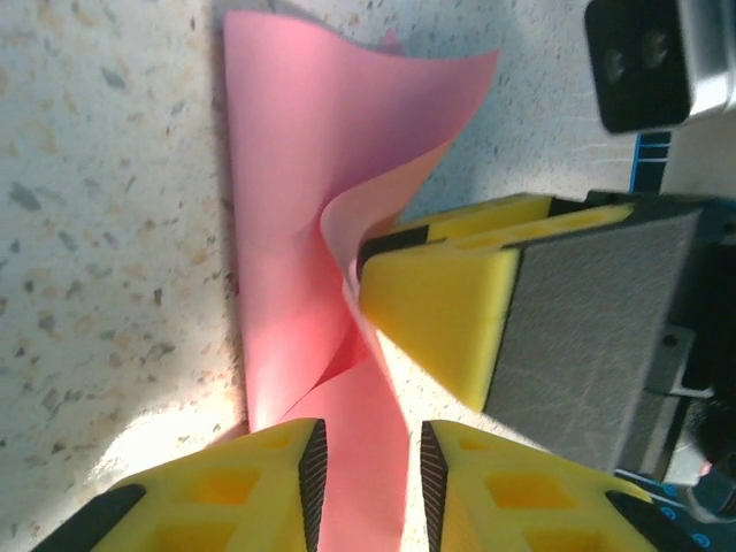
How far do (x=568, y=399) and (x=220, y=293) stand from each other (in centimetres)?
8.1

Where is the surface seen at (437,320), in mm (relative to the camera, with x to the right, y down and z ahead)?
(15, 10, 97)

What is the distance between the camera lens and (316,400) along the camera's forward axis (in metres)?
0.132

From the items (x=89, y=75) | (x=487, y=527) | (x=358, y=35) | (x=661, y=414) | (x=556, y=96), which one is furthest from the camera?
(x=556, y=96)

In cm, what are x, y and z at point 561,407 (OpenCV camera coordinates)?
(4.1, 2.8, 9.4)

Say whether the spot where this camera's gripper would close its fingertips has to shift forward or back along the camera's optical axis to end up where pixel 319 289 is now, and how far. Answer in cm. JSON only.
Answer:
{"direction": "forward", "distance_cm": 3.2}

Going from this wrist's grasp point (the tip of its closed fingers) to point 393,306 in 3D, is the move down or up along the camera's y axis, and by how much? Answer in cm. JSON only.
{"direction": "up", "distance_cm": 2.7}

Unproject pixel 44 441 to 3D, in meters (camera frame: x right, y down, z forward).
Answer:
(-0.059, 0.030, 0.081)

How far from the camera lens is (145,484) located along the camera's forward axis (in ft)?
0.206

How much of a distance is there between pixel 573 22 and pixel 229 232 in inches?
11.04

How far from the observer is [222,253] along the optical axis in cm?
10.5

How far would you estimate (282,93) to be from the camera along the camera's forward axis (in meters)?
0.106

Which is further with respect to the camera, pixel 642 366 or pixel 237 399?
pixel 237 399

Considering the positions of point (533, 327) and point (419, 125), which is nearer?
point (533, 327)

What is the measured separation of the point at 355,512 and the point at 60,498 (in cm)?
9.5

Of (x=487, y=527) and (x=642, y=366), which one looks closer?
(x=487, y=527)

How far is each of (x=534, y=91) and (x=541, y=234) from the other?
180mm

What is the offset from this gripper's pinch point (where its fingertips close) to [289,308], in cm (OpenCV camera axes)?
(-2.2, -2.5, 2.5)

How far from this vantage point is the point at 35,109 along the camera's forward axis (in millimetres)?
73

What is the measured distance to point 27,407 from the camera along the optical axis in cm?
7.8

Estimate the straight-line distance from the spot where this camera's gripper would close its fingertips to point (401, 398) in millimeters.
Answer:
88

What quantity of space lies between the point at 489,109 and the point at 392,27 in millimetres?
78

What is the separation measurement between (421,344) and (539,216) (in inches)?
2.68

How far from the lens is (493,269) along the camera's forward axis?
0.288ft

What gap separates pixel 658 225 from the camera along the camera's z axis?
0.086 m

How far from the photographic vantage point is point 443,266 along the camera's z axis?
0.314 ft

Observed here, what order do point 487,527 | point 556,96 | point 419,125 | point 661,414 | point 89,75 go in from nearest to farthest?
point 487,527 → point 89,75 → point 661,414 → point 419,125 → point 556,96
